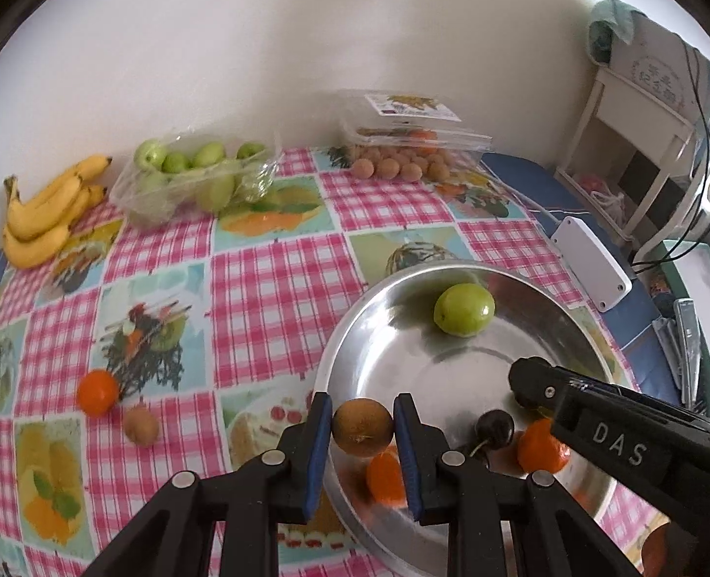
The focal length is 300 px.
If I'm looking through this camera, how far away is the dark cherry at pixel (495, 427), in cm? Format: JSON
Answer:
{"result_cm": 15.8}
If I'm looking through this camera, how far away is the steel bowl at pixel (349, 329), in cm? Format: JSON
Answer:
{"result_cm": 18.0}
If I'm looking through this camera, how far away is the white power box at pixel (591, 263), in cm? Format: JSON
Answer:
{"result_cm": 26.6}
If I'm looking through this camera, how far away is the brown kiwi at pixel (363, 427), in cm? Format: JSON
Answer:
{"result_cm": 10.7}
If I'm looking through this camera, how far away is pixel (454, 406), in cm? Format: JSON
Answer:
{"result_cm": 18.6}
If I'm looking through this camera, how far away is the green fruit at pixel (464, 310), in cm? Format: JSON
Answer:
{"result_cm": 20.0}
